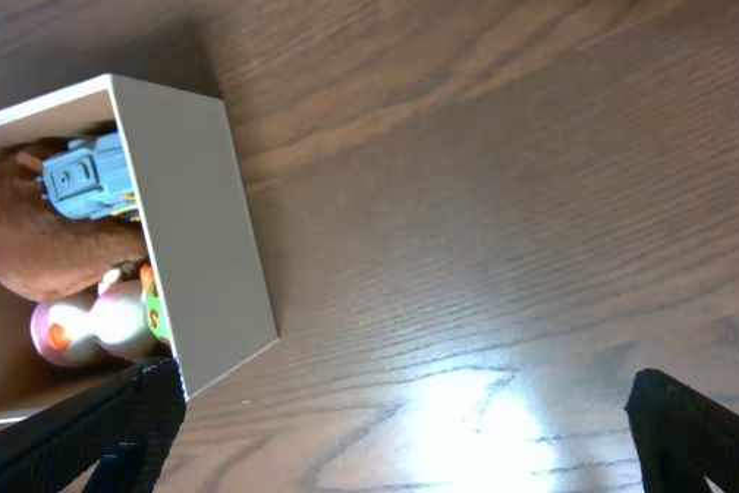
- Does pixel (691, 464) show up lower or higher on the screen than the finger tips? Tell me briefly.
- In the image, pixel (691, 464) appears lower than the finger tips.
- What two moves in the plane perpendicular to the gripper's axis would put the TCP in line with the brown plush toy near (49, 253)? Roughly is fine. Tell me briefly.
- You'd move 24 cm left and 8 cm down.
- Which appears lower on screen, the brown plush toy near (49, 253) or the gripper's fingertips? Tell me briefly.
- In the picture, the gripper's fingertips appear lower than the brown plush toy near (49, 253).
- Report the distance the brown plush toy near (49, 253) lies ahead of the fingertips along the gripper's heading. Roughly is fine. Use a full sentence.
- Counting only the direction the gripper points, the brown plush toy near (49, 253) is ahead of the jaw tips by 21 cm.
